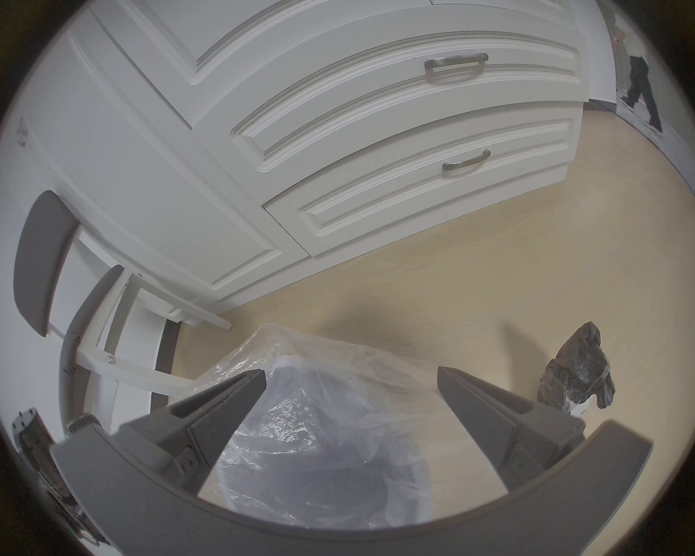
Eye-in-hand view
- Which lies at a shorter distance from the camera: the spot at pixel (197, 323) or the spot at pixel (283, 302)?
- Going with the spot at pixel (283, 302).
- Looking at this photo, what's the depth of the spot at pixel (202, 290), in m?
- That's 0.523 meters.
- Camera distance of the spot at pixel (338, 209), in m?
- Depth: 0.367 meters.
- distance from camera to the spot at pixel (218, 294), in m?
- 0.555 meters.
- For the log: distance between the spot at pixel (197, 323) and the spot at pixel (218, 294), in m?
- ~0.385 meters
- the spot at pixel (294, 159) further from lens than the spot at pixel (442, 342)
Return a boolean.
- False
